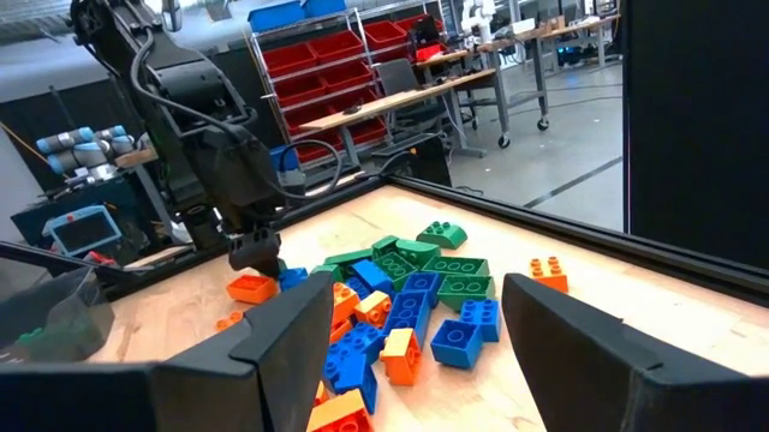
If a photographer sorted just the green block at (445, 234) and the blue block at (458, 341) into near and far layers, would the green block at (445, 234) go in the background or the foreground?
The background.
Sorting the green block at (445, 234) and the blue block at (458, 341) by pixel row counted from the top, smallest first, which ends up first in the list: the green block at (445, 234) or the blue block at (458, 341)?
The green block.
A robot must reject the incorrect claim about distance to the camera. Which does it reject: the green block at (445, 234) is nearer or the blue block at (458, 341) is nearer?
The green block is nearer.
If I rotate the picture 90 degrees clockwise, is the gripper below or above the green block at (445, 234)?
Above.
